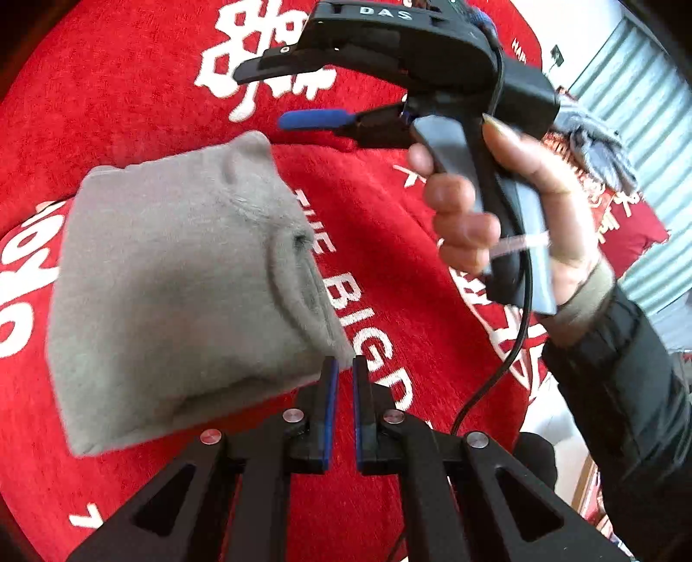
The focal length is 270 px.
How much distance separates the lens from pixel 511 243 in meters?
0.111

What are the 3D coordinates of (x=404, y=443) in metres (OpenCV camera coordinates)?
(0.016, 0.043, 0.068)

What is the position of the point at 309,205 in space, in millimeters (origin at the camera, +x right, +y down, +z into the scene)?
(-43, -99, 280)

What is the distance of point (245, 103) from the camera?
0.245 metres

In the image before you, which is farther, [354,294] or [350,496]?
[354,294]

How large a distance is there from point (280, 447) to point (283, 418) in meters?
0.015

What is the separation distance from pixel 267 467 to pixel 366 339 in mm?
162

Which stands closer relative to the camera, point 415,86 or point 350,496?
point 415,86

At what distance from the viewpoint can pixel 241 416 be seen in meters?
0.148

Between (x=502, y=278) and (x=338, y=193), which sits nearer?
(x=502, y=278)

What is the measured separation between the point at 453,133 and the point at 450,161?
0.017m

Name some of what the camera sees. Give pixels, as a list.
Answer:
- red cover (130,87)
- grey garment (173,294)

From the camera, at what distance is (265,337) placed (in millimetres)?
156

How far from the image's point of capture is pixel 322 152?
0.374 metres

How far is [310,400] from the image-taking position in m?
0.089

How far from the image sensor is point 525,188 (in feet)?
0.343

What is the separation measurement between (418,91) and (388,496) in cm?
26.8

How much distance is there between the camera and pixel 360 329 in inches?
8.47
